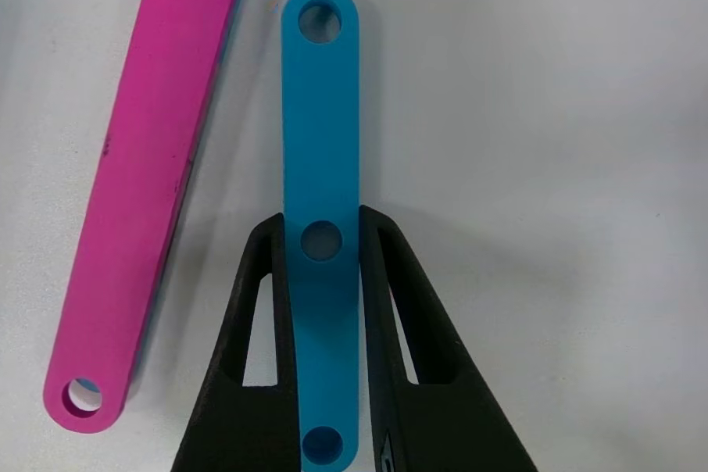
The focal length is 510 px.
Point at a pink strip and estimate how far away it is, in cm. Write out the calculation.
Location: (145, 190)
Edges: (95, 180), (181, 203)
Size in the image = sqrt((181 - 95)**2 + (203 - 180)**2) = 89 px
Physical size ~ 2.0 cm
Depth = focal length * physical size / size in the image = 510 * 2.0 / 89 = 11.5 cm
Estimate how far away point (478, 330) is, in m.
0.130
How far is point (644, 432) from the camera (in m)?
0.131
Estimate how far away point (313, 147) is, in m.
0.117
